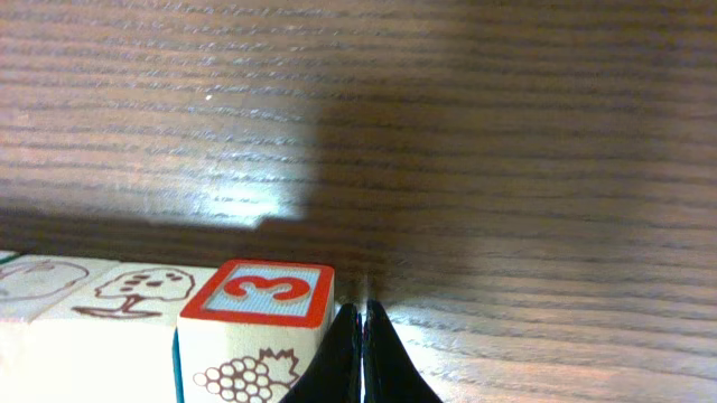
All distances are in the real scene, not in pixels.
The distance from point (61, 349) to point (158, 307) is 0.021 m.
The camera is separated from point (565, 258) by 0.097 m.
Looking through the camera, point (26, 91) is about 0.091 m away.
